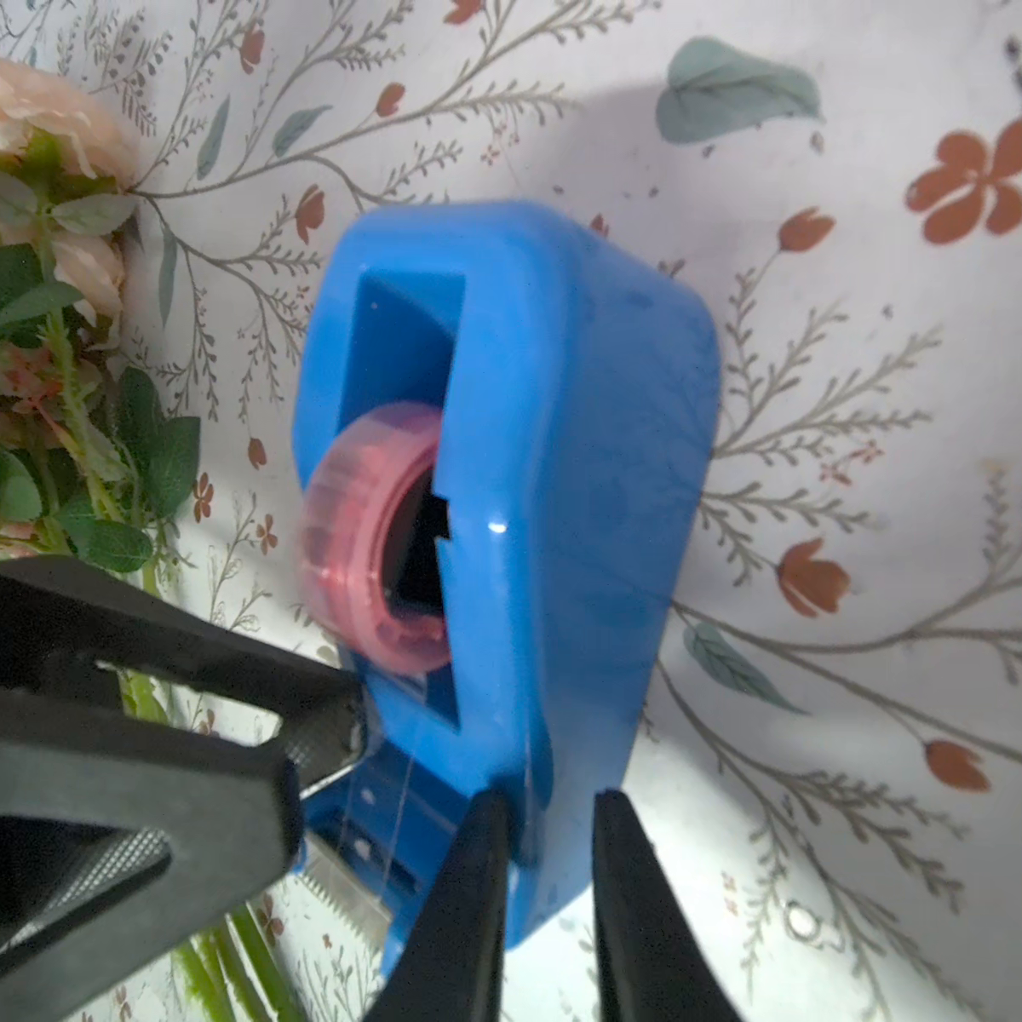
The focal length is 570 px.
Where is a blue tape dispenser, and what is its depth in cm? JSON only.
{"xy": [503, 427], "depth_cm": 7.0}
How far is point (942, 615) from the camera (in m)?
0.09
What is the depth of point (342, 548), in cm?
7.7
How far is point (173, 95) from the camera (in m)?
0.24
